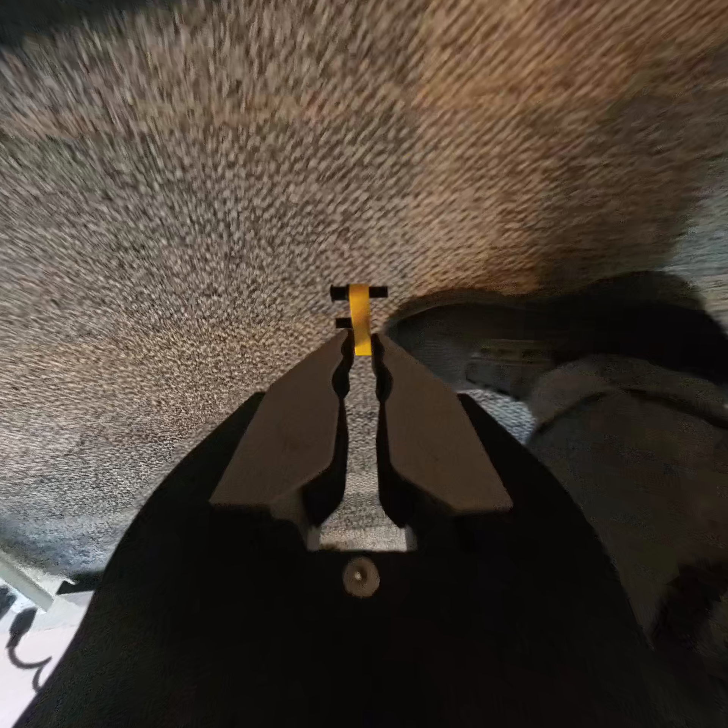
Which one is closer to the lens, the point at column 547, row 128 or the point at column 7, row 304, in this image?
=> The point at column 547, row 128.
Which one is closer to the lens, the point at column 90, row 92 or the point at column 287, row 430, in this image?
=> The point at column 287, row 430.
Which one is closer to the lens, the point at column 181, row 545 or the point at column 275, row 425, in this image?
=> The point at column 181, row 545.
